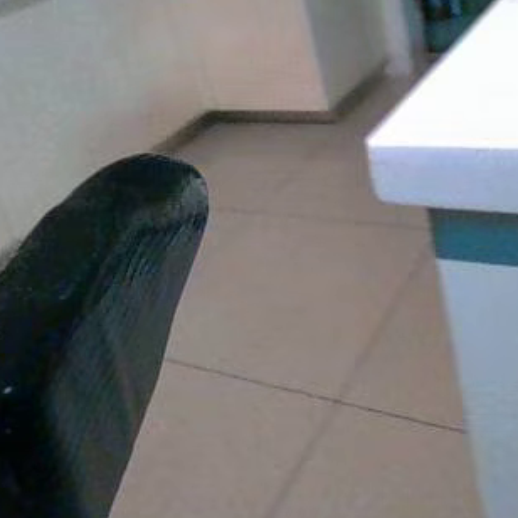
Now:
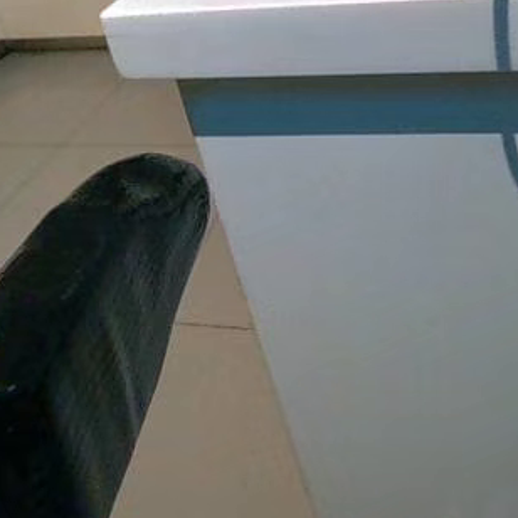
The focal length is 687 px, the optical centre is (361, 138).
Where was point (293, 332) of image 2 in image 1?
[516, 467]
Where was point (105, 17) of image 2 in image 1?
[372, 145]
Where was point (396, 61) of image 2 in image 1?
out of view
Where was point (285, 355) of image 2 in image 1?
[503, 490]
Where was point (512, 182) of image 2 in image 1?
out of view
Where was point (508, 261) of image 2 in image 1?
out of view
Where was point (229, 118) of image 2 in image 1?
[478, 246]
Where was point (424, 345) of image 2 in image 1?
out of view
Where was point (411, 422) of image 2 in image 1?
out of view
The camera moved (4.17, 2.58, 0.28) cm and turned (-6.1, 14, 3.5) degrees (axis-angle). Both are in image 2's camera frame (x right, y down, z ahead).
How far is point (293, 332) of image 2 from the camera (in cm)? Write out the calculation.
In image 1: (516, 467)
Lens distortion: small
Without the rotation = (516, 467) rotated by (6.1, -14, -3.5) degrees = (359, 369)
Disparity in x = 359 − 293 = 66 px
Pixels from centre = 359 − 361 = -2 px
Depth = (focal length × move right − pixels from centre × move ahead) / disparity = (687 × 4.17 − (-2) × 0.28) / 66 = (2864.79 − (-0.56)) / 66 = 2865.35 / 66 = 43.4 cm
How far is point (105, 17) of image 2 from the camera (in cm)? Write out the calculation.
In image 1: (372, 145)
Lens distortion: small
Without the rotation = (372, 145) rotated by (6.1, -14, -3.5) degrees = (199, 75)
Disparity in x = 199 − 105 = 94 px
Pixels from centre = 199 − 361 = -162 px
Depth = (focal length × move right − pixels from centre × move ahead) / disparity = (687 × 4.17 − (-162) × 0.28) / 94 = (2864.79 − (-45.36)) / 94 = 2910.15 / 94 = 31.0 cm
